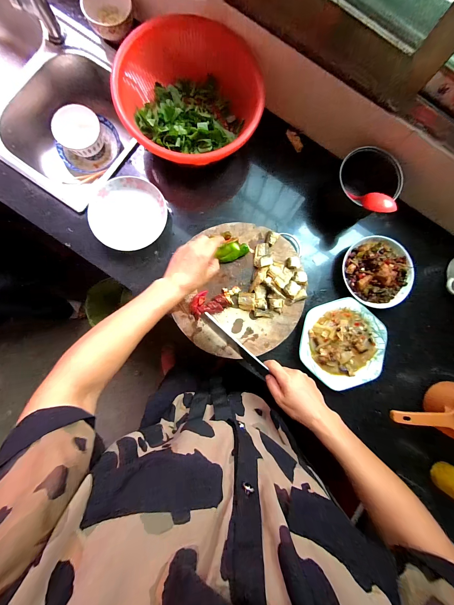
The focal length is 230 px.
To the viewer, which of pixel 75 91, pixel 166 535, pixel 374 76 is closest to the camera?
pixel 166 535

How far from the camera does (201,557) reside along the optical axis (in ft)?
0.577

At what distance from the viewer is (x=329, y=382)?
0.536 meters

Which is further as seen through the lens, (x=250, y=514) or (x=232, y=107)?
(x=232, y=107)

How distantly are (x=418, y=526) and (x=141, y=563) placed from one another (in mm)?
326

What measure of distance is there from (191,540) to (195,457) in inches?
2.90

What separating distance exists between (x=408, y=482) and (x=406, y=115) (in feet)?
3.484

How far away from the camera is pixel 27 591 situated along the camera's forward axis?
0.139m

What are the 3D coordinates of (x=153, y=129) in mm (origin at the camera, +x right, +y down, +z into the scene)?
(-162, -381, 510)

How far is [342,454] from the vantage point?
34.1 cm

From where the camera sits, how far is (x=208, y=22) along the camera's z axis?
0.470m

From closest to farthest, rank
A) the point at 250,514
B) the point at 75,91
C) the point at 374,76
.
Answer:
the point at 250,514 → the point at 374,76 → the point at 75,91

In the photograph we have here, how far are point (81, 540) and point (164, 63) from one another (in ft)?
2.660

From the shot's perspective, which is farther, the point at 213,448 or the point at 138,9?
the point at 138,9

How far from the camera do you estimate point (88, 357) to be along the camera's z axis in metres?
0.298

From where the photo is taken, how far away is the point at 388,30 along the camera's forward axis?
1.267 ft

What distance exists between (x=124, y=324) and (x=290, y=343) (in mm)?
374

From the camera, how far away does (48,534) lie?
0.164 m

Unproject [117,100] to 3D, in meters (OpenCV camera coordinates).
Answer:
(-0.222, -0.408, 0.470)

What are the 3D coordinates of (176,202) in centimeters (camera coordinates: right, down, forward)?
(-16.2, -32.0, 74.3)

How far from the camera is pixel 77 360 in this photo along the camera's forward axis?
293mm

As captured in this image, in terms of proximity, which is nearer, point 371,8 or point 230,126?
point 371,8

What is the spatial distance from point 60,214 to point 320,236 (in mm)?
689
